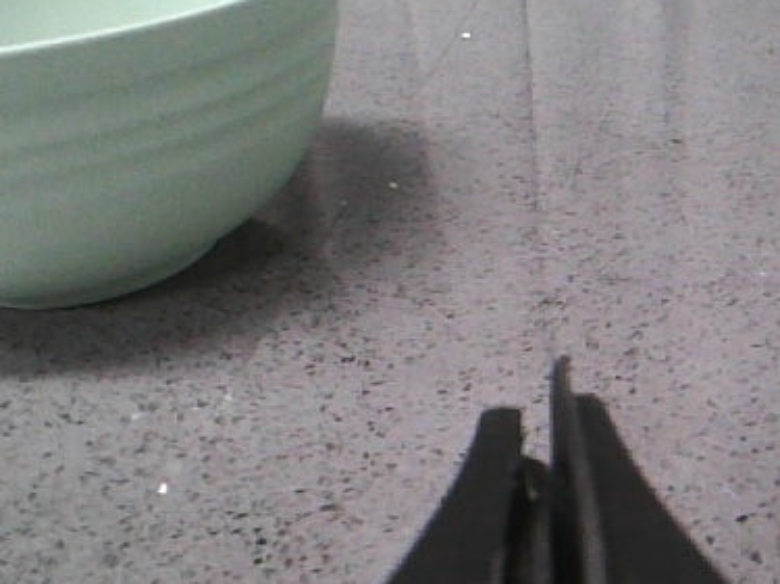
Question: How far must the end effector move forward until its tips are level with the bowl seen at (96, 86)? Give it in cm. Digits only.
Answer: 14.4

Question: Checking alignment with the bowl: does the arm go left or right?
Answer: left

